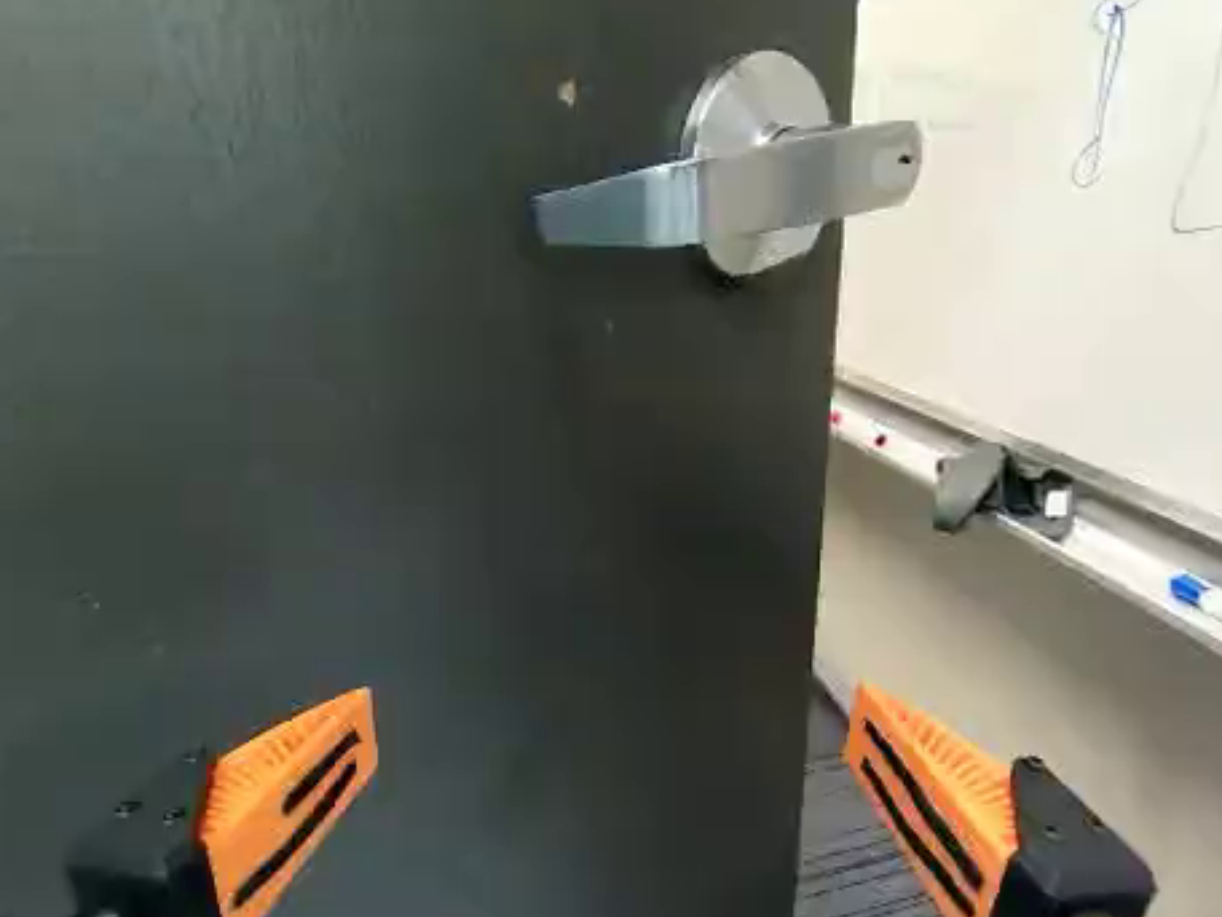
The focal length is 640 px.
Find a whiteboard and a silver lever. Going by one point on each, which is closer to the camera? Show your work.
Whiteboard: pixel (1150, 266), depth ≈ 54.3 cm
Silver lever: pixel (765, 172), depth ≈ 19.9 cm
Depths: 19.9 < 54.3
Closer to the camera: silver lever
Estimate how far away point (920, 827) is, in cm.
14.4
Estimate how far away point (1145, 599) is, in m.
0.543
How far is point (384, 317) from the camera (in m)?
0.213
